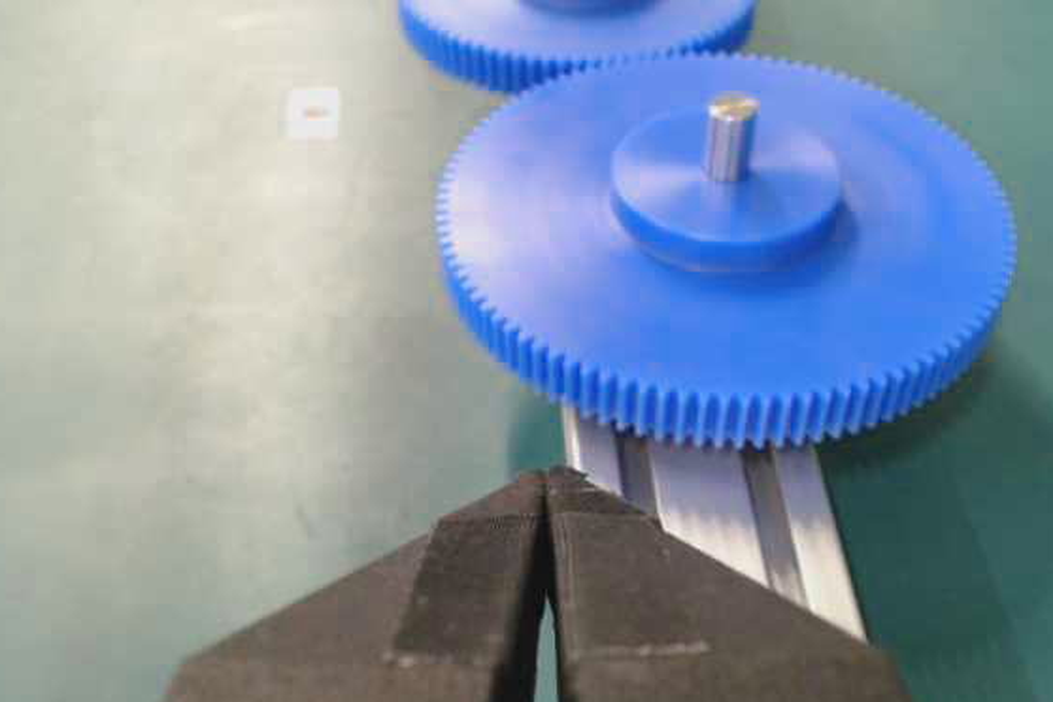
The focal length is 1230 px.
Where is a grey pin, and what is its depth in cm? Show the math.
Pixel: (731, 134)
Edges: (730, 182), (733, 95)
Span in pixels = √((733 − 730)² + (182 − 95)²) = 87 px
Actual span ≈ 2.1 cm
Depth = focal length × actual span ÷ span in pixels = 1230 × 2.1 ÷ 87 = 29.7 cm
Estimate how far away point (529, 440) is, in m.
0.343
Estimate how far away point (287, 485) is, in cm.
33.4
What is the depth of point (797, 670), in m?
0.085
